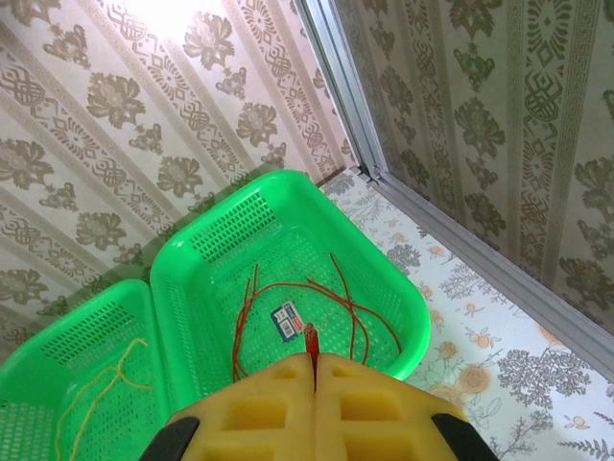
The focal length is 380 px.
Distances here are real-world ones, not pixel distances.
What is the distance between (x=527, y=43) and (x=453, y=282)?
10.85 inches

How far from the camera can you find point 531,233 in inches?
16.46

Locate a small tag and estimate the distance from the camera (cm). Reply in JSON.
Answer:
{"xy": [286, 320], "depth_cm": 50.8}

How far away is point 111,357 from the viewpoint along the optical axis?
22.82 inches

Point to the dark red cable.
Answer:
(310,338)

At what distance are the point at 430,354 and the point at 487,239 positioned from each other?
196 mm

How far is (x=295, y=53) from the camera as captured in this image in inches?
21.17

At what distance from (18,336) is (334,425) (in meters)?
0.709

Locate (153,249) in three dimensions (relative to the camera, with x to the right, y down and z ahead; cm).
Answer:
(-25.5, 3.1, 60.7)

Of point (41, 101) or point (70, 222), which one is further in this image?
point (70, 222)

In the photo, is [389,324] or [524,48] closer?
[524,48]

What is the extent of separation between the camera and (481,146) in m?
0.400

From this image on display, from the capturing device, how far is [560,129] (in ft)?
0.968

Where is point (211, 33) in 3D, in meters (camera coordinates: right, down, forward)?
(-0.126, -0.252, 0.475)

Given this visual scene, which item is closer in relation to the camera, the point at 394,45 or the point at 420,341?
the point at 420,341

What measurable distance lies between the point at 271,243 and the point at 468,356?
33.5 cm

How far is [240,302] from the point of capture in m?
0.562

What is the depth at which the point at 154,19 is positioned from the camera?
441mm

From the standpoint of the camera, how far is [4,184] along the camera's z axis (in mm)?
463
